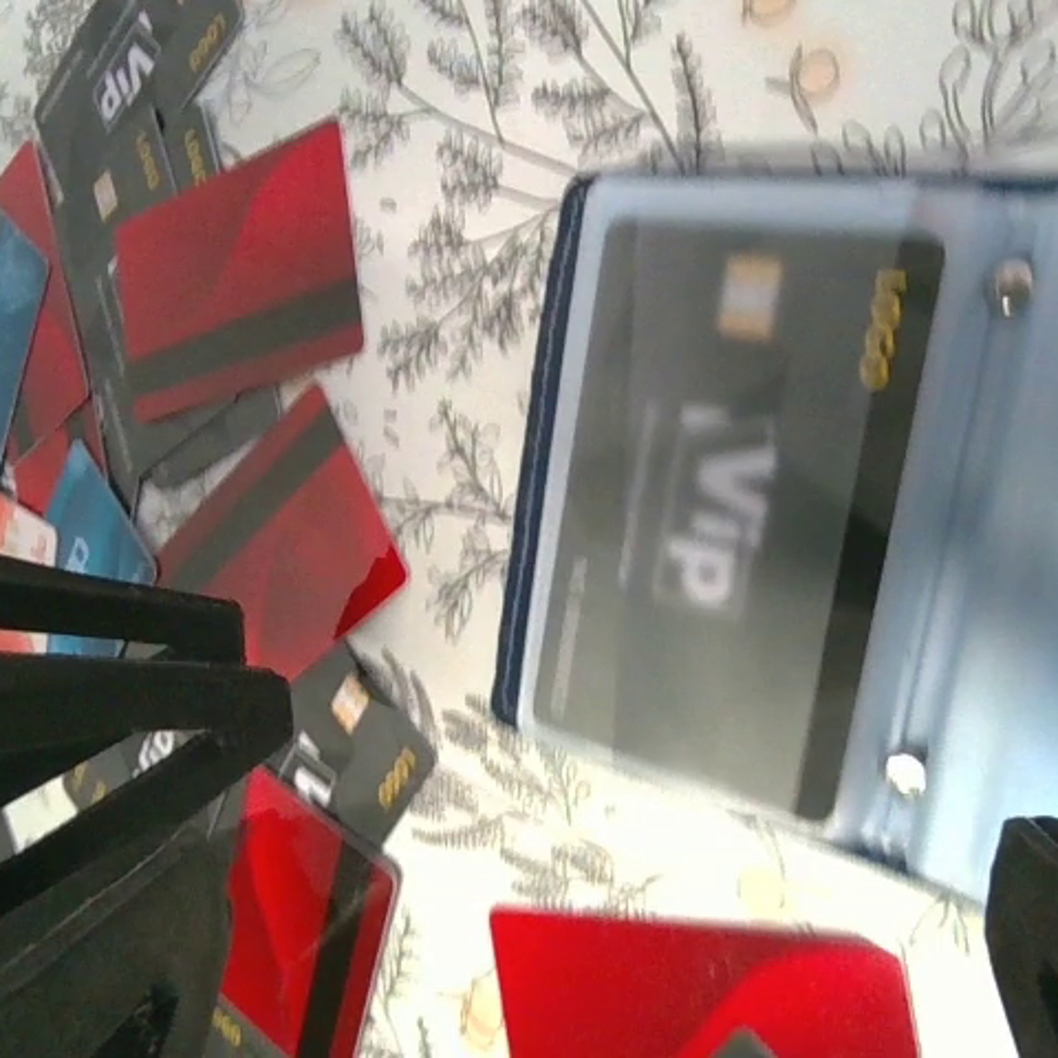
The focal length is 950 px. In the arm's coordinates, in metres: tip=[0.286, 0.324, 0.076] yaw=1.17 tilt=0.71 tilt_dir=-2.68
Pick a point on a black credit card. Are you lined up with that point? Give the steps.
Black credit card: at (746, 413)
Going straight down, the gripper lands at: (818, 765)
Offset right in the image ≈ -0.010 m
Offset up in the image ≈ 0.052 m
Image right, in the arm's axes = (cos(yaw), sin(yaw)) = (cos(1.17), sin(1.17)) = (0.390, 0.921)
Image up, in the arm's axes = (-sin(yaw), cos(yaw)) = (-0.921, 0.390)
Move = offset right × image right + offset up × image up = -0.010 × (0.390, 0.921) + 0.052 × (-0.921, 0.390) = (-0.052, 0.011) m
New position = tip + move = (0.286, 0.324) + (-0.052, 0.011) = (0.234, 0.335) m
Distance to move = √((-0.052)² + 0.011²) = 0.053 m
Lined up (within 0.02 m)? 0.053 ≥ 0.02, so no
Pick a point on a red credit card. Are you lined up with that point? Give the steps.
Red credit card: at (239, 274)
Going straight down, the gripper lands at: (818, 765)
Offset right in the image ≈ -0.148 m
Offset up in the image ≈ 0.098 m
Image right, in the arm's axes = (cos(yaw), sin(yaw)) = (cos(1.17), sin(1.17)) = (0.390, 0.921)
Image up, in the arm's axes = (-sin(yaw), cos(yaw)) = (-0.921, 0.390)
Move = offset right × image right + offset up × image up = -0.148 × (0.390, 0.921) + 0.098 × (-0.921, 0.390) = (-0.148, -0.098) m
New position = tip + move = (0.286, 0.324) + (-0.148, -0.098) = (0.138, 0.226) m
Distance to move = √((-0.148)² + (-0.098)²) = 0.178 m
Lined up (within 0.02 m)? 0.178 ≥ 0.02, so no
